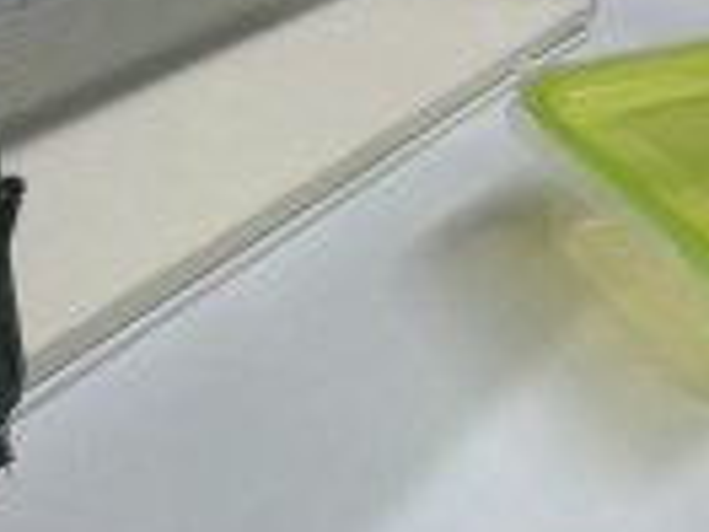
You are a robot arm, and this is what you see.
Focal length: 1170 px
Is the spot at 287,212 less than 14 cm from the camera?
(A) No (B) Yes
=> A
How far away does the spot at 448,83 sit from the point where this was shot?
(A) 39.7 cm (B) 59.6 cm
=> A
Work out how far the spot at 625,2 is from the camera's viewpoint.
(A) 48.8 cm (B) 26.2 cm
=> A
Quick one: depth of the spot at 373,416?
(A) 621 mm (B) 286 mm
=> B
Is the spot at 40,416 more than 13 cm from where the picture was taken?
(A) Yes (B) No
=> A
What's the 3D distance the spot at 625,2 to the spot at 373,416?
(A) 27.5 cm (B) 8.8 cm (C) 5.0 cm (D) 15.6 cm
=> A
